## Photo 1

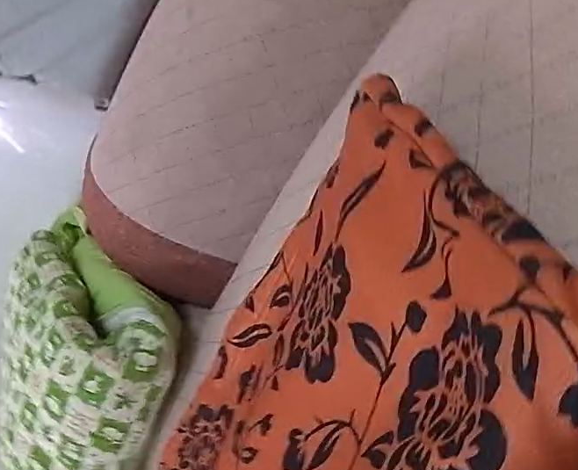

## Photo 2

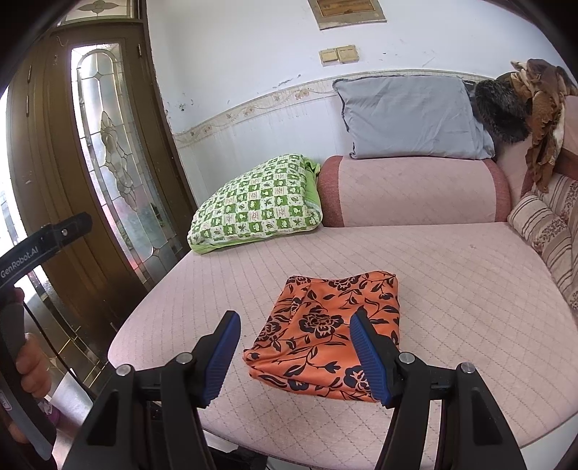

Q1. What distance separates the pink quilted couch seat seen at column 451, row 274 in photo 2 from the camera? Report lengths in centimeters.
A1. 44.8 cm.

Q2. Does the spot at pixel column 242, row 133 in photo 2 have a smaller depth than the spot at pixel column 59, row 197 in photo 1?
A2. No.

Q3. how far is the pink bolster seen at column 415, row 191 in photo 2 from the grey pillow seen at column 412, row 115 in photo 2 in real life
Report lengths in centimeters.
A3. 33.3 cm.

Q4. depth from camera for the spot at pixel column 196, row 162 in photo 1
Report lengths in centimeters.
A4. 53.5 cm.

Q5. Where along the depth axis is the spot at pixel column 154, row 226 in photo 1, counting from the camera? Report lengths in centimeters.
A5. 56.8 cm.

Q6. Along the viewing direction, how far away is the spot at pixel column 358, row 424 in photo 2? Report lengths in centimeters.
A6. 24.5 cm.

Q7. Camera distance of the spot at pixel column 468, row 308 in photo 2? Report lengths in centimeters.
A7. 34.7 cm.

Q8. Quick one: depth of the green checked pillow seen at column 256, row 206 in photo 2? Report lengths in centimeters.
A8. 75.3 cm.

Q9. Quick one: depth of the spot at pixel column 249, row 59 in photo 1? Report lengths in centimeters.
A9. 48.7 cm.

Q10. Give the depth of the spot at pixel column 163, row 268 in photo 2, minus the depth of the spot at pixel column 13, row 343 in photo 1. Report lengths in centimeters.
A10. 54.2 cm.

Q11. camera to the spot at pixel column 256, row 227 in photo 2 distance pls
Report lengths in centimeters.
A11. 75.7 cm.

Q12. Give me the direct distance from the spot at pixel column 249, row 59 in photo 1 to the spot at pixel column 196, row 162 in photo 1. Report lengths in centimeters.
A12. 11.5 cm.

